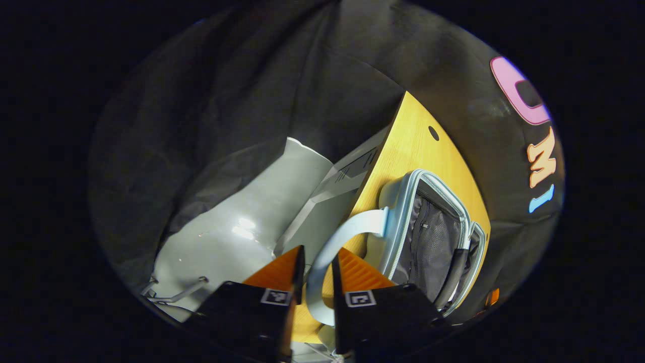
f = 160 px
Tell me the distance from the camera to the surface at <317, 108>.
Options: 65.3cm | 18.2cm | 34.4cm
65.3cm
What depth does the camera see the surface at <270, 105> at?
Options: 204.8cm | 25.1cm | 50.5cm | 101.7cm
50.5cm
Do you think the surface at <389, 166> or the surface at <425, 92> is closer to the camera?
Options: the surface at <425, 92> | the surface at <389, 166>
the surface at <389, 166>
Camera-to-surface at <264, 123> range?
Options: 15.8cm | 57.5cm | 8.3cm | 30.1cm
57.5cm
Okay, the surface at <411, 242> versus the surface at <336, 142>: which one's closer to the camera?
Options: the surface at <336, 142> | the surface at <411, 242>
the surface at <411, 242>
